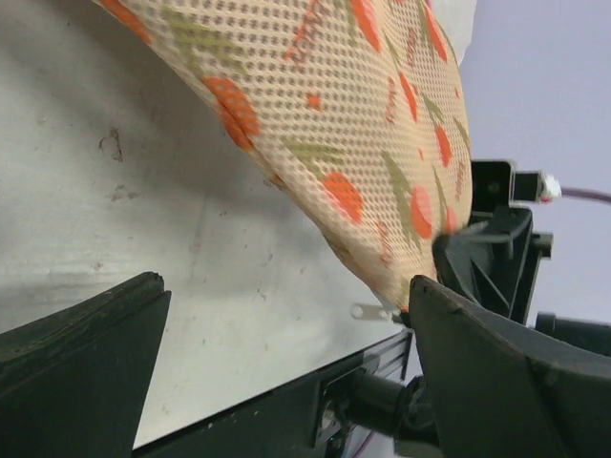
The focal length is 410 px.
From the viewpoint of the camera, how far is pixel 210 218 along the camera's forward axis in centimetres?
23.5

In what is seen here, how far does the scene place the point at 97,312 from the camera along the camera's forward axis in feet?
0.33

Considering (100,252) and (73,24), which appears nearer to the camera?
(73,24)

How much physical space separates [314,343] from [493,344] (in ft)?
1.07

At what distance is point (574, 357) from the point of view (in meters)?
0.08

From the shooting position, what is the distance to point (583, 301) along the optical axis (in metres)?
0.65

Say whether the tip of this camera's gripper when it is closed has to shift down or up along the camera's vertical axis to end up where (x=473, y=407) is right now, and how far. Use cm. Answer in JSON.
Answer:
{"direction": "down", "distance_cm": 2.1}

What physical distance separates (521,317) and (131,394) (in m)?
0.23

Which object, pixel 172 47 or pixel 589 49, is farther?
pixel 589 49

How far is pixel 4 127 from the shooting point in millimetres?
135

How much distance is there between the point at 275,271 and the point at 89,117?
6.97 inches

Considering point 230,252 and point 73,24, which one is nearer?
point 73,24

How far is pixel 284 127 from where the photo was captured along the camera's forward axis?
0.12 m

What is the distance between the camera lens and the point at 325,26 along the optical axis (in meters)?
0.12

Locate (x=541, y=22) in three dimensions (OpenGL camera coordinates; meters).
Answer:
(0.417, 0.365, -0.732)

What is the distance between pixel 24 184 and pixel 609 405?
17.0 centimetres

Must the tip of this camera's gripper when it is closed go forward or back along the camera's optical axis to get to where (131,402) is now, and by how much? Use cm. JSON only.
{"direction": "back", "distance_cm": 3.2}

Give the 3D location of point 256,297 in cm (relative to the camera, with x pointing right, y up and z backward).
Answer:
(-3.5, -4.8, -29.0)

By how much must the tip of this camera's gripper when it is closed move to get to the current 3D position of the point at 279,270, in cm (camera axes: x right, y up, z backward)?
(-1.3, -1.3, -16.5)

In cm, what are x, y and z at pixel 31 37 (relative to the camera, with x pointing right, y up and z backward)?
(-9.4, 6.5, -13.9)

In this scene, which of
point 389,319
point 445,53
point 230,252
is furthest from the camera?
point 389,319

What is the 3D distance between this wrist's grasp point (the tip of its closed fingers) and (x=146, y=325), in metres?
0.05

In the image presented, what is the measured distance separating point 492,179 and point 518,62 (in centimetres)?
54.7

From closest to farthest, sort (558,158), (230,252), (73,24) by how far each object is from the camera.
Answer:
(73,24) → (230,252) → (558,158)

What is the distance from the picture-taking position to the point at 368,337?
54.9 centimetres

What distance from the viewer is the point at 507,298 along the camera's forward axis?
0.24 m

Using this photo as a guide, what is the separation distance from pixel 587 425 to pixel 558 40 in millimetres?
847
